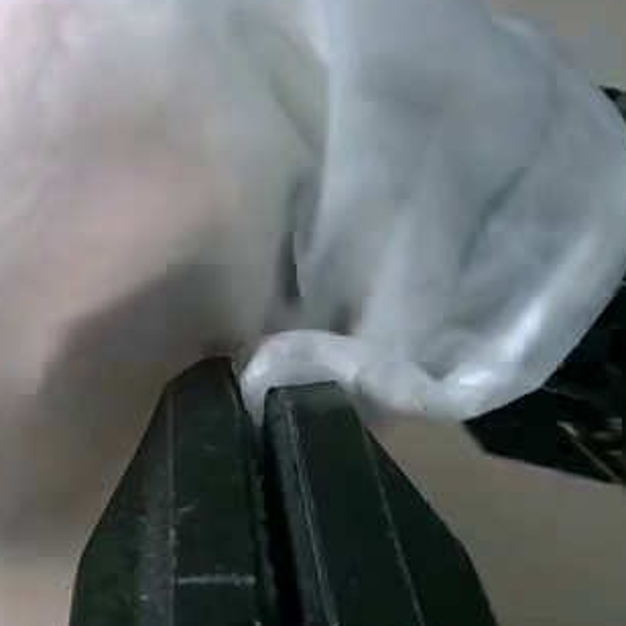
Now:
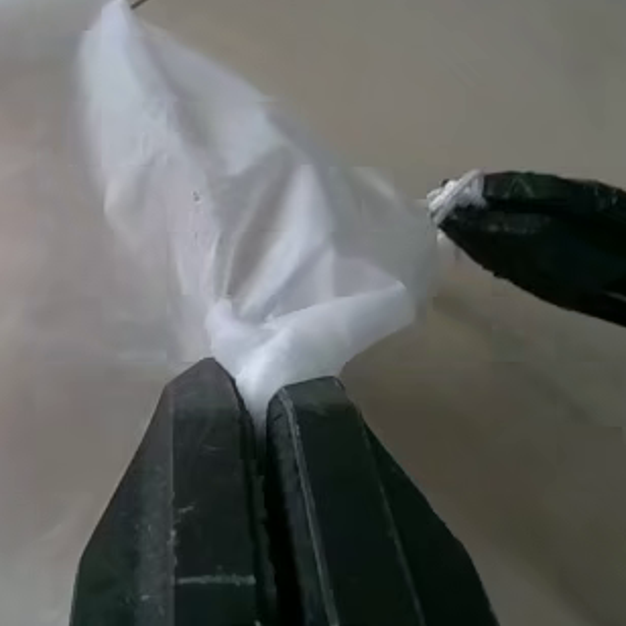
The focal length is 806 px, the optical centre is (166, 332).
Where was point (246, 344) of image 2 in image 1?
moved
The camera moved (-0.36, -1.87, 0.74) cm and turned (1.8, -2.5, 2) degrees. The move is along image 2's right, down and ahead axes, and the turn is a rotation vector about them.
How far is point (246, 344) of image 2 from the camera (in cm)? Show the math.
Same point in image 1: it moved, so can't triangulate
Depth by eye ≈ 9.3 cm
